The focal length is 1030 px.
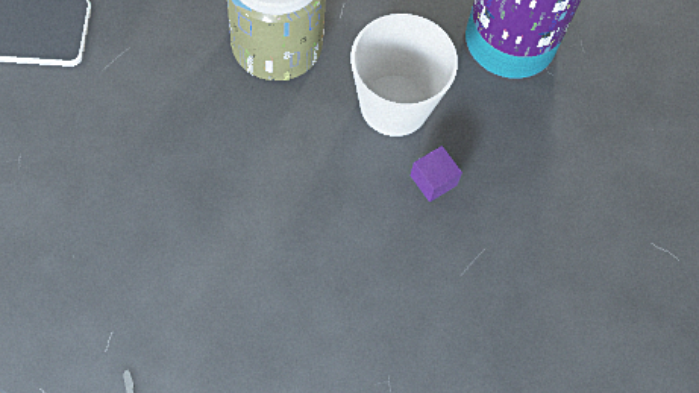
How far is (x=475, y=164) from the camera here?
92.5cm

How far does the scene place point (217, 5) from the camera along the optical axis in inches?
38.28

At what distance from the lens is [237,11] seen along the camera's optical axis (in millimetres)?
855

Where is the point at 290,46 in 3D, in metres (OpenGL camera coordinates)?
(-0.051, 0.130, -0.885)

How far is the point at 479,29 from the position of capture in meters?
0.93

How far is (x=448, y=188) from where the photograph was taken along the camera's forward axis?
0.91 meters

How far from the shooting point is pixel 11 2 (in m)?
0.95

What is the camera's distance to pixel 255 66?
92.2cm

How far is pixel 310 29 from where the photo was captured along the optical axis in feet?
2.88

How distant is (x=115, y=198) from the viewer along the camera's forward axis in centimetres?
89.4
